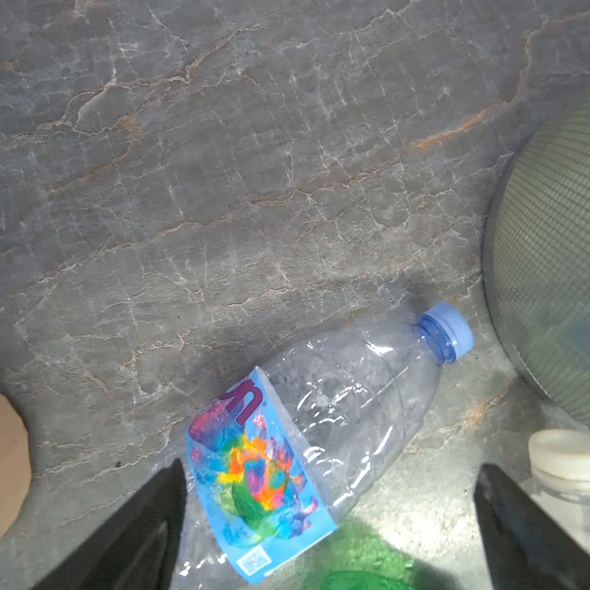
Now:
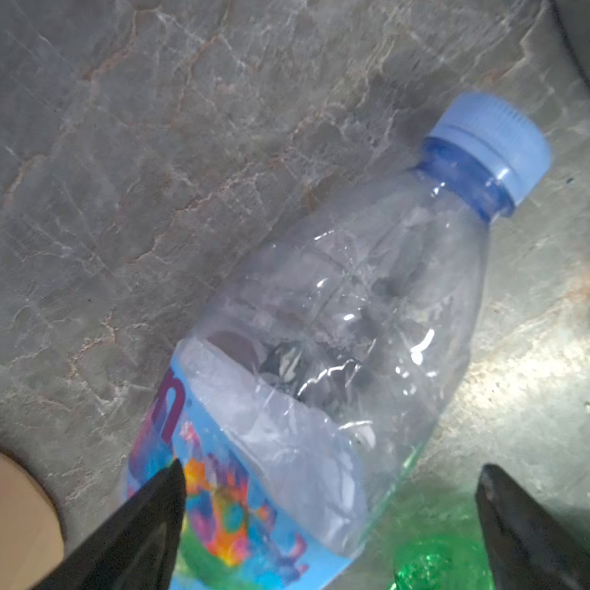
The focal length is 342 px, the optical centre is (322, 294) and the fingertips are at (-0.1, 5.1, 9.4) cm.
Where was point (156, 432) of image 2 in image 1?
[231, 416]
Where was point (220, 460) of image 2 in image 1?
[277, 442]
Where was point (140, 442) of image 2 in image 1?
[210, 422]
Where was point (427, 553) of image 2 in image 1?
[348, 583]
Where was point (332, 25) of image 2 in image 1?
[389, 243]
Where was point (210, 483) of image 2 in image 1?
[268, 455]
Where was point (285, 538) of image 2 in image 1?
[307, 499]
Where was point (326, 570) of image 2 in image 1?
[319, 531]
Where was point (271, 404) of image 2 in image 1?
[317, 418]
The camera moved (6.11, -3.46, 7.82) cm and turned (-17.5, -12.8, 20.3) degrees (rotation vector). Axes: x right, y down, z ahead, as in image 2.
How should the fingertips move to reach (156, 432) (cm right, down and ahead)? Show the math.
Same point in image 1: (231, 416)
Lens distortion: small
With the camera's turn undone = (231, 416) rotated by (17.5, 12.8, -20.3) degrees = (338, 316)
Shift in x = 338 - 156 = 182 px
Pixels from centre = 338 - 322 = 16 px
Depth = (focal length * move right - pixels from centre * move ahead) / shift = (342 * 6.11 - 16 * 7.82) / 182 = (2089.62 - 125.12) / 182 = 1964.5 / 182 = 10.8 cm
Right of the camera ≈ -5.3 cm
Down from the camera ≈ 4.1 cm
From the fingertips = (right, down, depth) - fingertips = (-5.3, 4.1, 10.8) - (-0.1, 5.1, 9.4) = (-5.2, -1.0, 1.4) cm
Between the fingers? no
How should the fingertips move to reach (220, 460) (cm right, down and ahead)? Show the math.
Same point in image 1: (277, 442)
Lens distortion: small
With the camera's turn undone = (277, 442) rotated by (17.5, 12.8, -20.3) degrees = (386, 325)
Shift in x = 386 - 220 = 166 px
Pixels from centre = 386 - 322 = 64 px
Depth = (focal length * move right - pixels from centre * move ahead) / shift = (342 * 6.11 - 64 * 7.82) / 166 = (2089.62 - 500.48) / 166 = 1589.14 / 166 = 9.6 cm
Right of the camera ≈ -2.9 cm
Down from the camera ≈ 4.4 cm
From the fingertips = (right, down, depth) - fingertips = (-2.9, 4.4, 9.6) - (-0.1, 5.1, 9.4) = (-2.8, -0.7, 0.2) cm
Between the fingers? maybe
